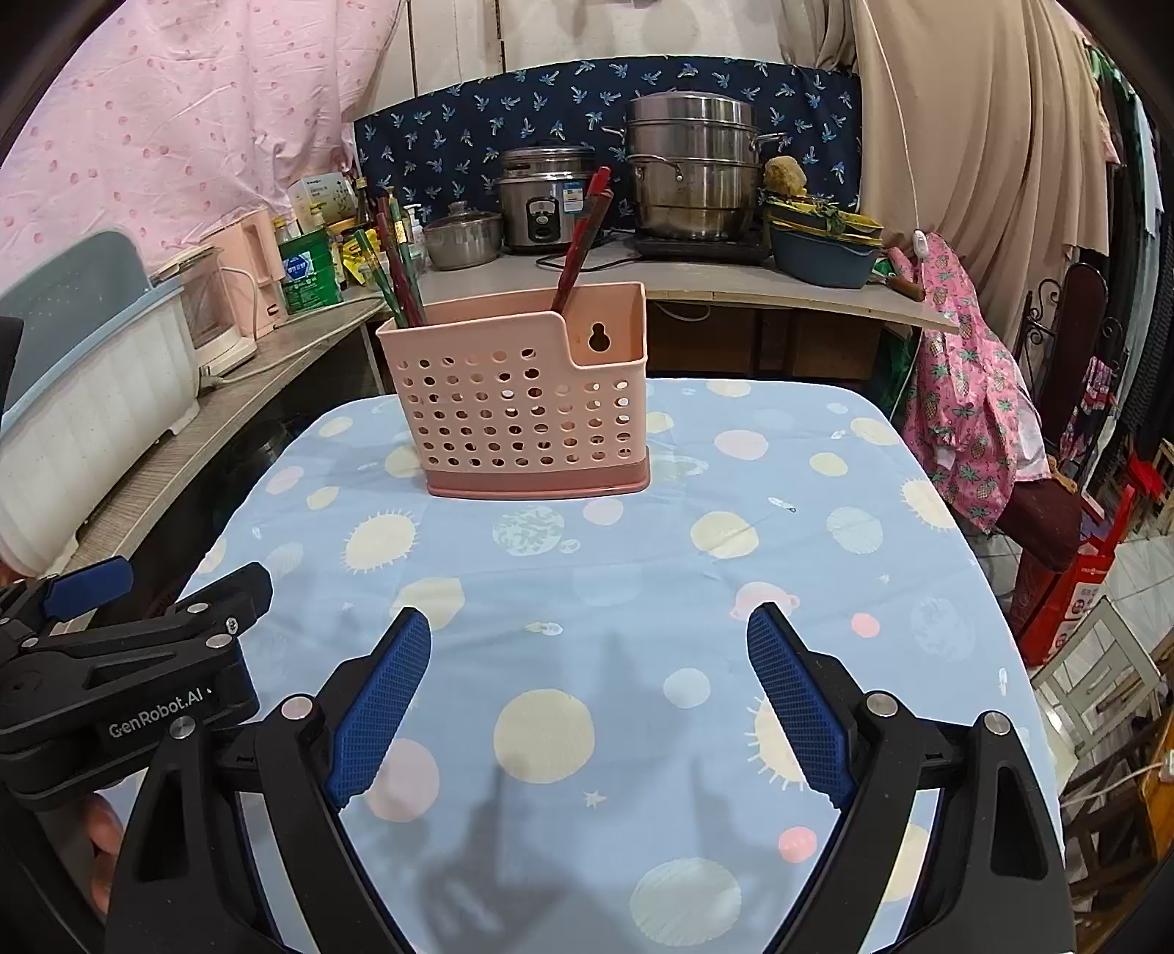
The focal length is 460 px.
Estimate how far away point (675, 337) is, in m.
0.816
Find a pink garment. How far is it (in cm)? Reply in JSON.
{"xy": [969, 397], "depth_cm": 67.4}
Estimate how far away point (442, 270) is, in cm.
93.1
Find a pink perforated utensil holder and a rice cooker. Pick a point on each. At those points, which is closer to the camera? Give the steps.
Pink perforated utensil holder: at (522, 401), depth ≈ 30.5 cm
Rice cooker: at (547, 199), depth ≈ 84.0 cm
Compare the depths: 30.5 < 84.0
Closer to the camera: pink perforated utensil holder
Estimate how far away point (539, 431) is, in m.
0.323
